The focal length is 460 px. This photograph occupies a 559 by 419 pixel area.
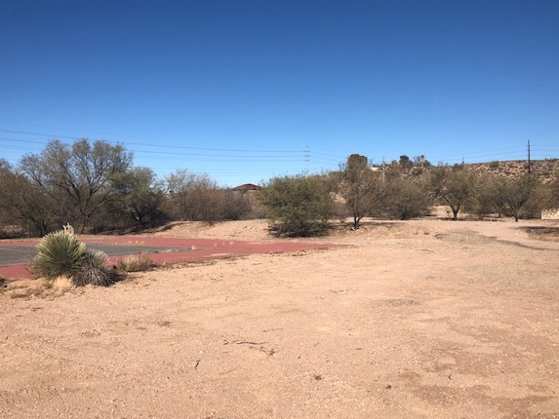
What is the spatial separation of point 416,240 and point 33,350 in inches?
975

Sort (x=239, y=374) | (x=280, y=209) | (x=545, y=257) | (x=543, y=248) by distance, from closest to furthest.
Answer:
(x=239, y=374) < (x=545, y=257) < (x=543, y=248) < (x=280, y=209)

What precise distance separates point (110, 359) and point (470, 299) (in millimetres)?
7809

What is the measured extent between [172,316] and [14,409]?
4663 mm

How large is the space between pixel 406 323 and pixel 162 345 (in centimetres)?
432

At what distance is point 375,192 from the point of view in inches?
1362

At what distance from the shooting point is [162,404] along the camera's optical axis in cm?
500

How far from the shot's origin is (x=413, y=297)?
11.0m

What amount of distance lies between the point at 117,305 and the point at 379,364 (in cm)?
670

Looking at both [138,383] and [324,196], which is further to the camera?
[324,196]

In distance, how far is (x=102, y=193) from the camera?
146 ft

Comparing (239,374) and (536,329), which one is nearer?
(239,374)

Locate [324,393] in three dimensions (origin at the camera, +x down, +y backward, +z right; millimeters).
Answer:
(2098, -5301, 511)

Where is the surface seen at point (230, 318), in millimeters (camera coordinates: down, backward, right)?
(2180, -9280, -978)

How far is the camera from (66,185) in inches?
1677

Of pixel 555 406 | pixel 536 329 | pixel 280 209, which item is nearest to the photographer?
pixel 555 406

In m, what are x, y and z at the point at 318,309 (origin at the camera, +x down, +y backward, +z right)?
(2.13, -9.86, 0.83)

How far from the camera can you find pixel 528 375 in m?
5.74

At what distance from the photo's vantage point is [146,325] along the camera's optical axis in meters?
8.70

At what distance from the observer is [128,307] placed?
10382mm

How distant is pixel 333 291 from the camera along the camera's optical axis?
11.9 metres

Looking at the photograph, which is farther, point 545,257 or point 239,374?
point 545,257

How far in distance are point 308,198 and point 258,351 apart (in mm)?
27270
